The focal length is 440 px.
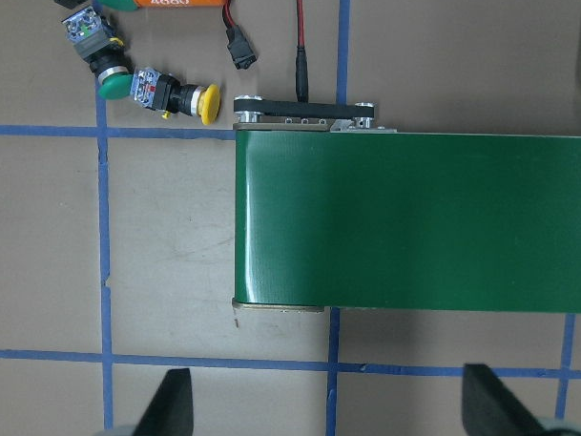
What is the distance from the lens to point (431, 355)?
46.1 cm

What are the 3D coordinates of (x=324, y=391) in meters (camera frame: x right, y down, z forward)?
(0.036, 0.184, 0.469)

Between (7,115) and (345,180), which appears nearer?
(345,180)

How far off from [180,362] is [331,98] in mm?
314

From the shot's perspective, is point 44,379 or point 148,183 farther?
point 44,379

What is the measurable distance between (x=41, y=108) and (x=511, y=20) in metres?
0.47

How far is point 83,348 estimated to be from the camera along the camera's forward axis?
471 mm

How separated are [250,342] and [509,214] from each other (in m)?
0.28

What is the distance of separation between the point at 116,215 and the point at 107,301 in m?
0.09

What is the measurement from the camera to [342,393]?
468mm

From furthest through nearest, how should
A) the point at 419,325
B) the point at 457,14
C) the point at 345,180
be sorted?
1. the point at 419,325
2. the point at 457,14
3. the point at 345,180

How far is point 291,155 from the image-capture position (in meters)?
0.37

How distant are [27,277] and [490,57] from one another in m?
0.52

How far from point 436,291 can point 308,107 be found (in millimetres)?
192

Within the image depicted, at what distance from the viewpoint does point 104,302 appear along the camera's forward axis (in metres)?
0.46

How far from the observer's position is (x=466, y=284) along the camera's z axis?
0.38 m

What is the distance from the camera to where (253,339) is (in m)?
0.46

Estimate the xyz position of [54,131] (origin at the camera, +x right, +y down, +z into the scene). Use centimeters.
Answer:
(-23.7, -8.8, 44.4)

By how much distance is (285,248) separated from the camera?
37.9cm

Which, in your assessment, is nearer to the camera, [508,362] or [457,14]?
[457,14]

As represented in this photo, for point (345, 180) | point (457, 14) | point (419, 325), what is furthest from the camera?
point (419, 325)

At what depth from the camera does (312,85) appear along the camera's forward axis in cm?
43.0

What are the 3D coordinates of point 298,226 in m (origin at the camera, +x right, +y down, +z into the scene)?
(0.007, 0.007, 0.377)
